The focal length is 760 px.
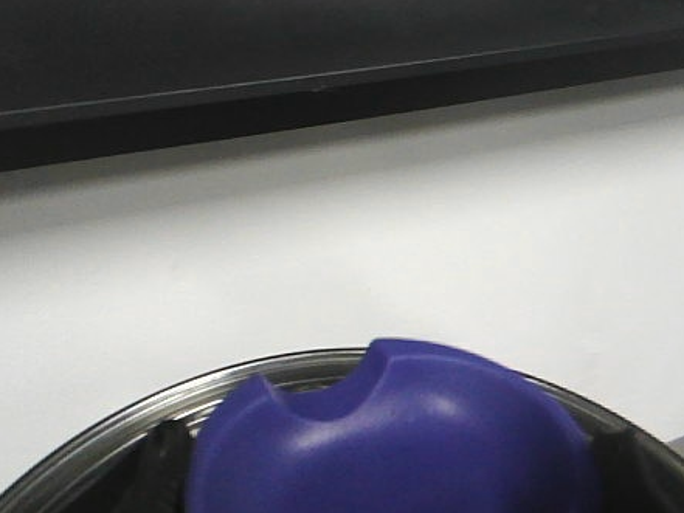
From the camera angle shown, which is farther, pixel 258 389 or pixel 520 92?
pixel 520 92

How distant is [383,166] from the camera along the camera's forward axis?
0.41 m

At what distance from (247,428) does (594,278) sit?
0.42m

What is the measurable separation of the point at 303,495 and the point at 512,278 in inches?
14.74

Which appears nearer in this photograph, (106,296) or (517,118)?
(106,296)

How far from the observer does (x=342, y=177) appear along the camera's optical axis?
40.7 centimetres

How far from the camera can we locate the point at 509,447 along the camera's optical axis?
122mm

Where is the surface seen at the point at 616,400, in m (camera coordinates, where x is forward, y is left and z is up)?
(0.540, -0.198, -0.104)

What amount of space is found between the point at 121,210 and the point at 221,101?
0.10m

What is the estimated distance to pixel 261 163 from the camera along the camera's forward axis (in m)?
0.39

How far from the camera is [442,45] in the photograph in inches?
13.25

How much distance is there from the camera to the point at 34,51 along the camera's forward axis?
0.941ft

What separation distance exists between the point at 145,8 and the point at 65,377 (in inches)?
7.36

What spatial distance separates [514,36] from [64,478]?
26.8 centimetres

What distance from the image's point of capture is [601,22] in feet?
1.20

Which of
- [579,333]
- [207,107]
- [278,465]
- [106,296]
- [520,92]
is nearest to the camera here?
[278,465]

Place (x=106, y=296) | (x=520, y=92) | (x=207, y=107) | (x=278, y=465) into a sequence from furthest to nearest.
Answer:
1. (x=106, y=296)
2. (x=520, y=92)
3. (x=207, y=107)
4. (x=278, y=465)

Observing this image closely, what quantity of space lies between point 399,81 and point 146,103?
10.5 centimetres

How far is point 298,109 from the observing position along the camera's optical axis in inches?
12.53

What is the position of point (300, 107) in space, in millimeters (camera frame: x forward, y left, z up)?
(318, 17, 61)

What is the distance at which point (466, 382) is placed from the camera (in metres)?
0.13

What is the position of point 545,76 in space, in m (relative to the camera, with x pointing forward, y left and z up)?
(0.357, -0.096, 0.085)

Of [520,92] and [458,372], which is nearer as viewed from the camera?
[458,372]
